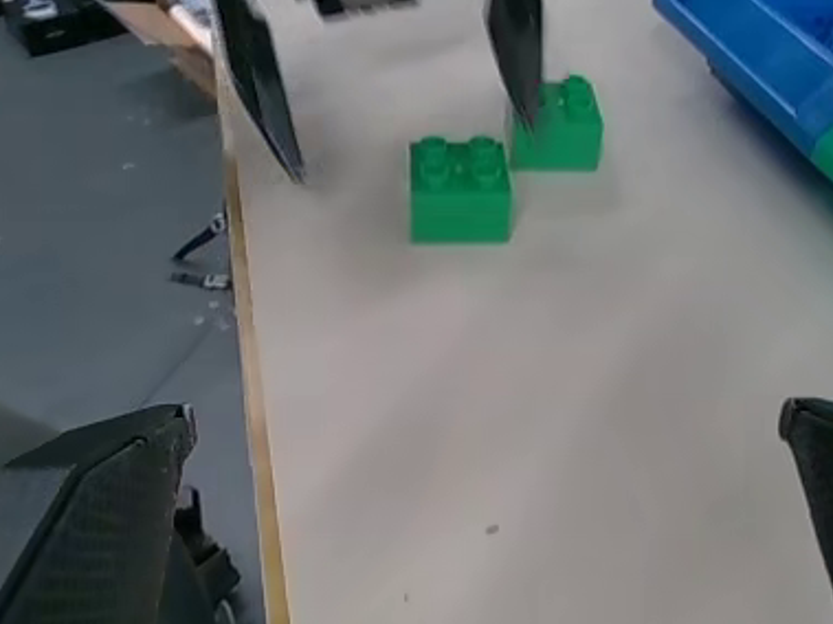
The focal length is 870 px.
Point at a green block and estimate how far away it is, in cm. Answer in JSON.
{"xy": [460, 185], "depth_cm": 27.1}
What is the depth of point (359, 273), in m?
0.273
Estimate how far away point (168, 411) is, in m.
0.095
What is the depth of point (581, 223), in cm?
29.0
